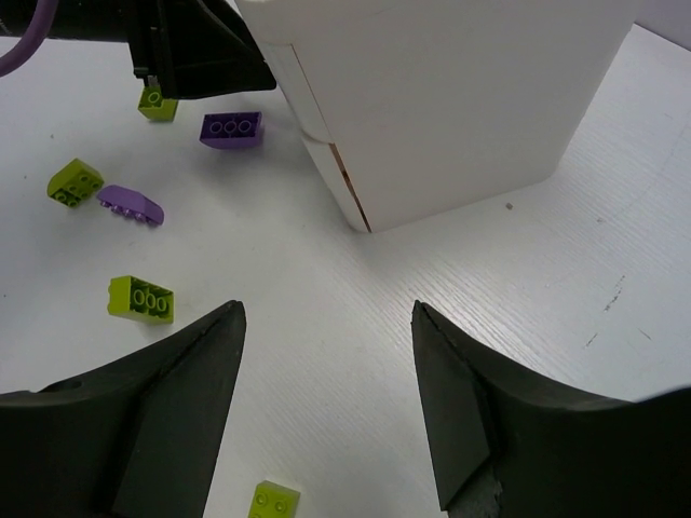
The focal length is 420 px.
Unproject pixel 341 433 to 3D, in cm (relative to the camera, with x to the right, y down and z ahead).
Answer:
(-0.3, 13.7, 34.5)

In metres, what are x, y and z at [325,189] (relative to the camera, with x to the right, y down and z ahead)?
(-0.020, -0.074, 0.412)

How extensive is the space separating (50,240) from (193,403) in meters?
0.470

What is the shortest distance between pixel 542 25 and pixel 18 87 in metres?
0.637

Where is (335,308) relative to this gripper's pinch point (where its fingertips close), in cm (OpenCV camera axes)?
(-0.3, 2.1, 22.6)

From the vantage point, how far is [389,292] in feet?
1.214

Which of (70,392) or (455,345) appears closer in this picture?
(70,392)

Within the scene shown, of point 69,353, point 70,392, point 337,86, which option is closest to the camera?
point 70,392

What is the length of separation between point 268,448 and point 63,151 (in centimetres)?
42.4

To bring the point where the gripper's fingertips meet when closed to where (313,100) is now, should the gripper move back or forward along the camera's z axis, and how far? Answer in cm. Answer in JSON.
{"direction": "forward", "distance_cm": 6.2}

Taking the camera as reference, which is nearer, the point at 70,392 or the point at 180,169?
the point at 70,392

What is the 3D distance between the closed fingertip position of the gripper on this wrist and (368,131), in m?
0.136

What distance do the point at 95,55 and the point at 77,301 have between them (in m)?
0.325

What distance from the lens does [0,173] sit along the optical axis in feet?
1.672

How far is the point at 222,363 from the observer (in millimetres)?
125

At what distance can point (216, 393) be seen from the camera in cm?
11.8

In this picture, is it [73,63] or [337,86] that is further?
[73,63]

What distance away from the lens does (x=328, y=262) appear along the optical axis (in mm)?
390

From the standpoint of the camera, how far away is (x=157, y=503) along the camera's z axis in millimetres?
83

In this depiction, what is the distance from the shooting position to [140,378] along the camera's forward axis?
0.080 metres

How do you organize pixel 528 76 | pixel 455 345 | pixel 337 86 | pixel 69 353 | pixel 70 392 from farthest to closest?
pixel 69 353
pixel 528 76
pixel 337 86
pixel 455 345
pixel 70 392

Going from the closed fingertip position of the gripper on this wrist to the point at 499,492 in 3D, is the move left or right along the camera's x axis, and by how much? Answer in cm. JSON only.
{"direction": "right", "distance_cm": 3.3}

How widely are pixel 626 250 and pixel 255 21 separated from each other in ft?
1.073

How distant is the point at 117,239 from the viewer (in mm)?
446

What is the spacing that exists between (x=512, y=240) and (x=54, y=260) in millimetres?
469

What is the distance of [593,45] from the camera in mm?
223

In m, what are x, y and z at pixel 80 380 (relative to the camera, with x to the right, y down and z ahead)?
(-0.051, 0.022, 0.080)
